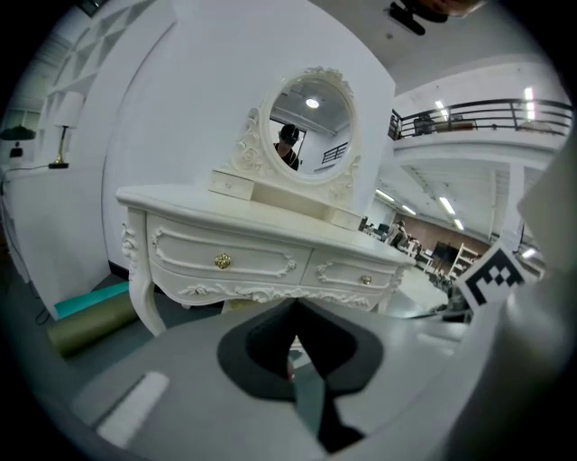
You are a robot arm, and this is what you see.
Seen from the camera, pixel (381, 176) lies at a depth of 369 centimetres.
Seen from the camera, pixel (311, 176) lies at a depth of 63 centimetres.
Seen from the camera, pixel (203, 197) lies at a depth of 32 centimetres.
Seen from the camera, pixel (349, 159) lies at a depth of 65 centimetres.
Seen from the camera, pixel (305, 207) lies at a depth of 60 centimetres.
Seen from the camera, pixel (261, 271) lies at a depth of 31 centimetres.
